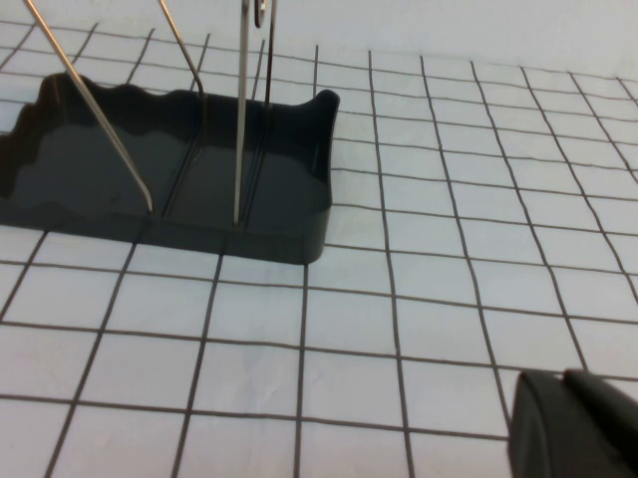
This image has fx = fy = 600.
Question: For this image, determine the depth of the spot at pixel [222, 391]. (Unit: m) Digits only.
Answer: 0.279

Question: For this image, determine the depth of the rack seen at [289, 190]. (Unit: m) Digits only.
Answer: 0.401

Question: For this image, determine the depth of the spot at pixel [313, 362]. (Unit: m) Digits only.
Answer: 0.296

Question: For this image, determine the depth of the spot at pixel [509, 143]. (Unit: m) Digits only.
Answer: 0.468

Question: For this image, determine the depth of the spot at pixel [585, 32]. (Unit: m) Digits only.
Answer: 0.553

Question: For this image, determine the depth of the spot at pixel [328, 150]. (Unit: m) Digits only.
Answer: 0.410

